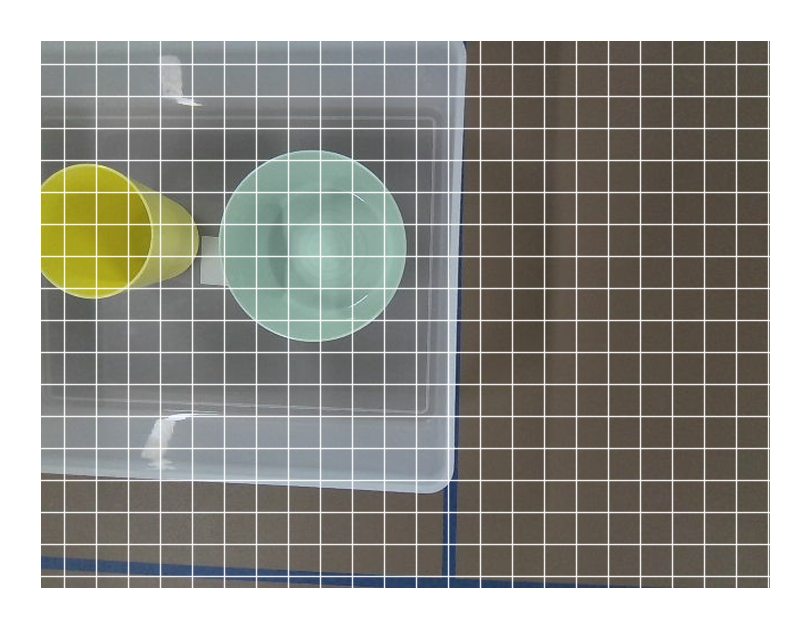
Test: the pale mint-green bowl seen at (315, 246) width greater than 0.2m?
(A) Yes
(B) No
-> (B)
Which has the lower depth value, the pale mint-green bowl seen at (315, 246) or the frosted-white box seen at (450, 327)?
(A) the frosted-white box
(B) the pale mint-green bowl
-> (A)
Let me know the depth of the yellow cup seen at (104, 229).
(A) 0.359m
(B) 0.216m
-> (A)
